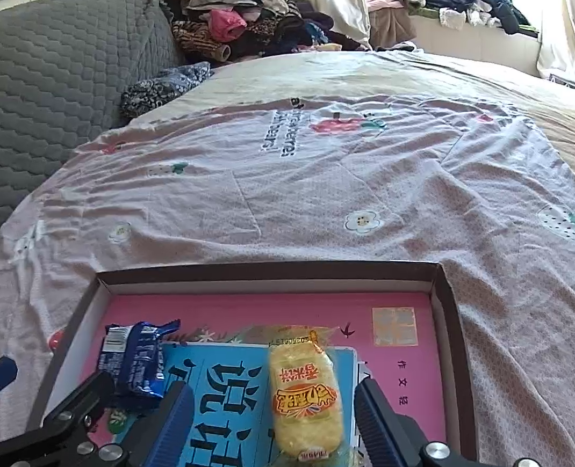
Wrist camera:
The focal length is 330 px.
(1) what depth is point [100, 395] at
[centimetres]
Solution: 13.1 centimetres
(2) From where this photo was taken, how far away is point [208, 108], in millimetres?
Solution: 759 millimetres
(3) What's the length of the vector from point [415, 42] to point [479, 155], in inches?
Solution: 85.8 inches
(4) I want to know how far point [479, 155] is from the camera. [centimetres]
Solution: 38.4 centimetres
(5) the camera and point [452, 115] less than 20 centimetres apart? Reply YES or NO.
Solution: NO
